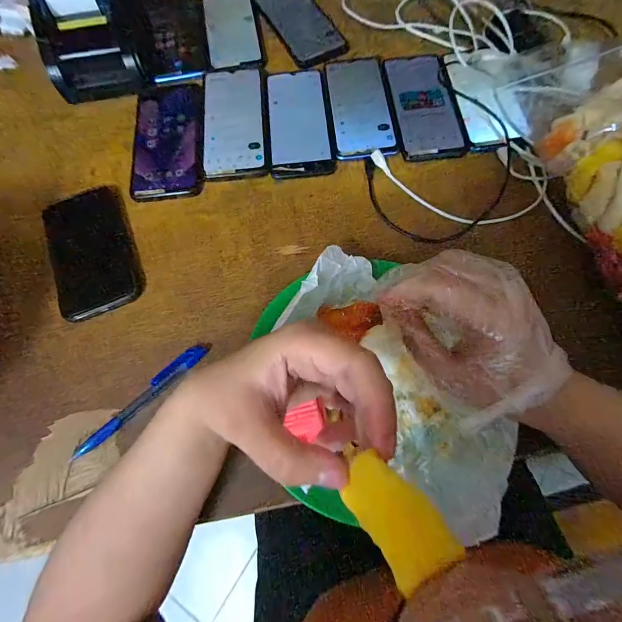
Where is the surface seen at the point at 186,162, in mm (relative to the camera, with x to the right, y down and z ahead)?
(-144, -172, 382)

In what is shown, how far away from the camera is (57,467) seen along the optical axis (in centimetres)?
28.6

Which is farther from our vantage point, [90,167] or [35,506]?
[90,167]

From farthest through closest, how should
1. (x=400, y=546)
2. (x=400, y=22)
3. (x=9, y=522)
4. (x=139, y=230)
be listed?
(x=400, y=22), (x=139, y=230), (x=9, y=522), (x=400, y=546)

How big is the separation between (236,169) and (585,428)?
0.443 meters

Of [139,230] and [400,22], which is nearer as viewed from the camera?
[139,230]

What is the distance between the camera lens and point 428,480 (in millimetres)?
249

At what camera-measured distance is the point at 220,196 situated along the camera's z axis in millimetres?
374

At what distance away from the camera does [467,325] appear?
17.9cm

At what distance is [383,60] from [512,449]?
478 mm

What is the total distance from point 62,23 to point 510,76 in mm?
541

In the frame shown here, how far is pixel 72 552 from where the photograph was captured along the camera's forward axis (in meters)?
0.207

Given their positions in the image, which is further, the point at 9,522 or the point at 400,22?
the point at 400,22

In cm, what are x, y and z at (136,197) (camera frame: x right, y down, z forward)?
(-19.5, -12.6, 36.8)

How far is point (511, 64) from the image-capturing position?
40.1 cm

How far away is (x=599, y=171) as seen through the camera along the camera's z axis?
0.289 meters

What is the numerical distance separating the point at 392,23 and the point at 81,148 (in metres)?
0.453

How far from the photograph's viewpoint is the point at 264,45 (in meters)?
0.451

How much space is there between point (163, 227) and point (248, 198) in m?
0.098

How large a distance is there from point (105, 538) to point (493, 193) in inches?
17.86

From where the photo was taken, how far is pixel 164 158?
1.259 feet

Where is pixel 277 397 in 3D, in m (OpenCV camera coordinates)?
(-0.016, 0.042, 0.161)

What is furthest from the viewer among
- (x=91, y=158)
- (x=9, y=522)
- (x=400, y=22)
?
(x=400, y=22)
